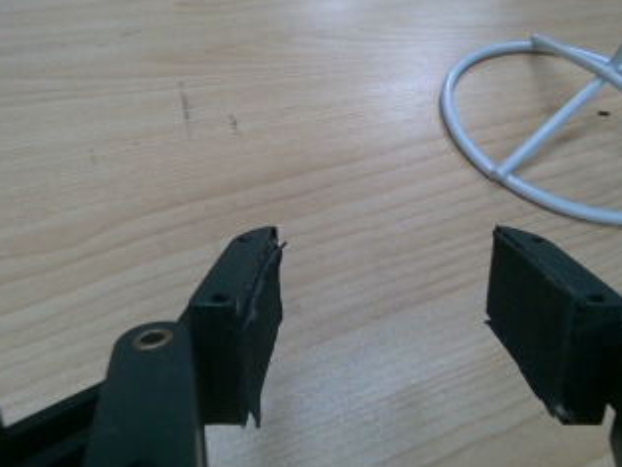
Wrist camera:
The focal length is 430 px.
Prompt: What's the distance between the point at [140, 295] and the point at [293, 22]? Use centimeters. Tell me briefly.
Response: roughly 19.1 cm

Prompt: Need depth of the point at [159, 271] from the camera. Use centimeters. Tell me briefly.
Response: Approximately 16.4 cm.

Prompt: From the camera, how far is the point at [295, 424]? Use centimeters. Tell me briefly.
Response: Somewhere near 13.3 cm.

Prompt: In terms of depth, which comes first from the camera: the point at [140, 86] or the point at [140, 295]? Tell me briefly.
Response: The point at [140, 295], it seems.

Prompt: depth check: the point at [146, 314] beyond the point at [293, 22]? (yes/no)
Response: no

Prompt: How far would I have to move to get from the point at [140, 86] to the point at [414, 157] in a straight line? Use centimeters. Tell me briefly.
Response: Approximately 14.3 cm.

